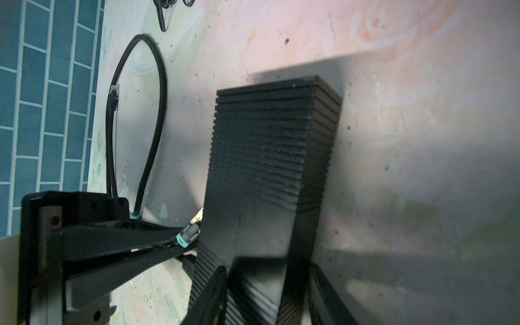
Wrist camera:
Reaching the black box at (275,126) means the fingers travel one centimetre to the right, seven centimetres up and two centimetres forward.
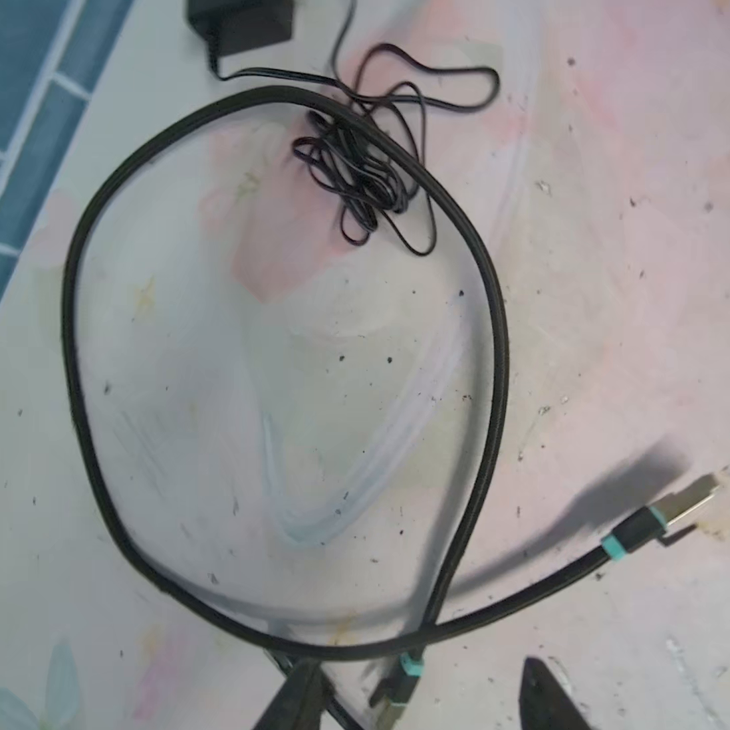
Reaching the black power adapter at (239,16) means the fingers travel eight centimetres to the left, sixteen centimetres up and twenty-two centimetres forward.
